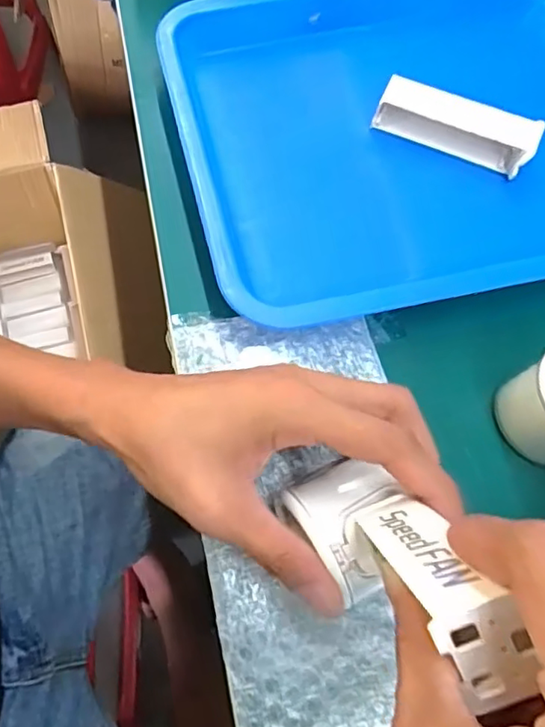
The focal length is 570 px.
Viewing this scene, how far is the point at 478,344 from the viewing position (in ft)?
1.26

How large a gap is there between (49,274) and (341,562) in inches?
31.70

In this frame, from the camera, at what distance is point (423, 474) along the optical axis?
254 millimetres

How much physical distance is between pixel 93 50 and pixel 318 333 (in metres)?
1.01

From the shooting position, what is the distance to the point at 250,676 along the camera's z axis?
0.962 feet

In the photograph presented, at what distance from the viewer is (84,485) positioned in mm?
507

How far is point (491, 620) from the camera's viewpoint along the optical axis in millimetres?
173

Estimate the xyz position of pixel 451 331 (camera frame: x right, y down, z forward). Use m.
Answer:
(0.106, -0.023, 0.382)

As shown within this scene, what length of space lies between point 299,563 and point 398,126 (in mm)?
302

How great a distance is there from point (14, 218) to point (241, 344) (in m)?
0.61

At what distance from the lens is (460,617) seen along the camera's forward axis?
17.2cm

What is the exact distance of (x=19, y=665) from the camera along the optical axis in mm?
412

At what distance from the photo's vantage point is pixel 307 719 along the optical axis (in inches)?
11.56

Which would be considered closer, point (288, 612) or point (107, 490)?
point (288, 612)

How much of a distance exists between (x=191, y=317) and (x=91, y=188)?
53.5 cm

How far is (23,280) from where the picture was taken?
90.5cm

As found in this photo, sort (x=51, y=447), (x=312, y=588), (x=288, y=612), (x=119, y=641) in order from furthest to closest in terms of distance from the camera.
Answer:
(x=119, y=641) > (x=51, y=447) > (x=288, y=612) > (x=312, y=588)

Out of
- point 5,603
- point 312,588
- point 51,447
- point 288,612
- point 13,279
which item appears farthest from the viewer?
point 13,279

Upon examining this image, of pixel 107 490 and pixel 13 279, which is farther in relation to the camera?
pixel 13 279

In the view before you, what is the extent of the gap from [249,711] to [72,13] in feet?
3.74

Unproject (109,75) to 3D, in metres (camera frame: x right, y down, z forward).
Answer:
(-0.343, -0.607, 1.104)

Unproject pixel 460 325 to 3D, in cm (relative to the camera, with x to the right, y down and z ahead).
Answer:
(11.2, -2.7, 38.2)

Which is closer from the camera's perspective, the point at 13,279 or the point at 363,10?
the point at 363,10
